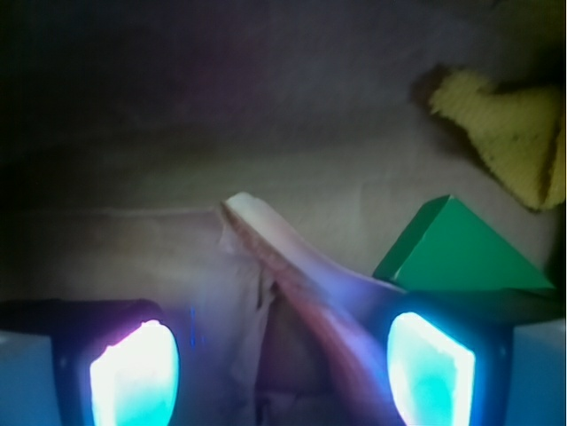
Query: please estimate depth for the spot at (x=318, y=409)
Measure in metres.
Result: 0.081 metres
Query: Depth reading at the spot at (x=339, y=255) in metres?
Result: 0.084 metres
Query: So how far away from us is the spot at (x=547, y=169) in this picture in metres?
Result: 0.082 metres
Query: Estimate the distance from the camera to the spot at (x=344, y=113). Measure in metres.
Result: 0.081 metres
